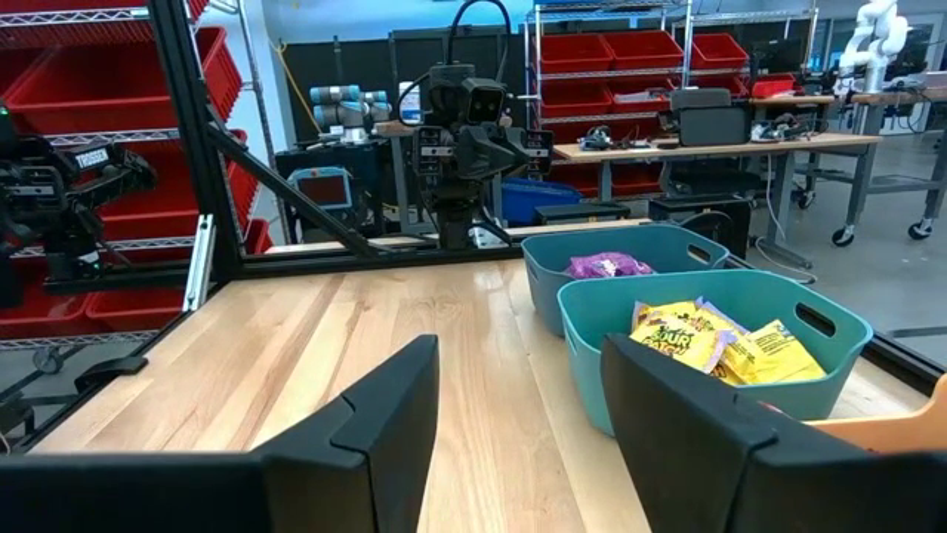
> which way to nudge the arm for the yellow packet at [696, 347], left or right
right
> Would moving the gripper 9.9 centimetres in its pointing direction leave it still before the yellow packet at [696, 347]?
yes
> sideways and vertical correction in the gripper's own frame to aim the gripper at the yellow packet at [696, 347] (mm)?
164 to the right, 134 down
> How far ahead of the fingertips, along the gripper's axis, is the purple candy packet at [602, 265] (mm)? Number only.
396
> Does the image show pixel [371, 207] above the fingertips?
yes
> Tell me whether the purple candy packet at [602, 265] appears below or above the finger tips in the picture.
above
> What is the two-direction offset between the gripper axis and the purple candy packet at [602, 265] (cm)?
12.9 to the right, 12.5 down
